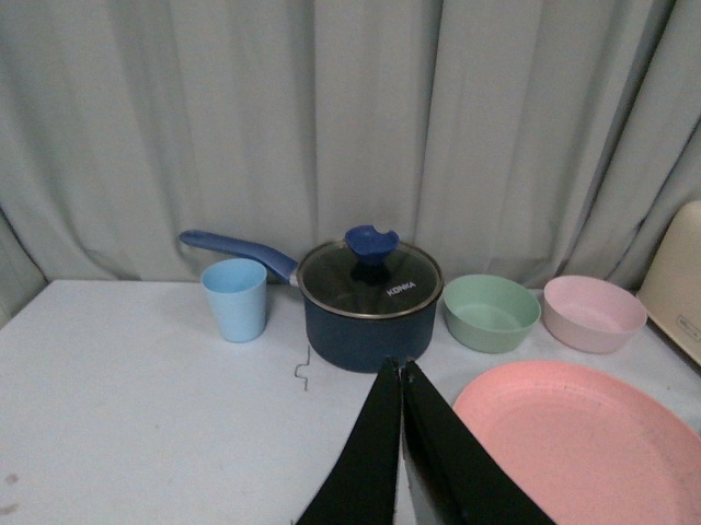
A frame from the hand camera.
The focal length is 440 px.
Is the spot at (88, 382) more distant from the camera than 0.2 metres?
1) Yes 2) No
1)
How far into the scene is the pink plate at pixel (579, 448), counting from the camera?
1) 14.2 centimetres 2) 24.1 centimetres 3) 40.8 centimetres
3)
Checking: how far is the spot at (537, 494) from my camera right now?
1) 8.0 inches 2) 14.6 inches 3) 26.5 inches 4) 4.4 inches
2)
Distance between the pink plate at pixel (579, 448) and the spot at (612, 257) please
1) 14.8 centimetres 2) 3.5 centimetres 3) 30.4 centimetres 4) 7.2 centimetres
3)
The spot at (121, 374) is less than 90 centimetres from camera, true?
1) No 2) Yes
2)
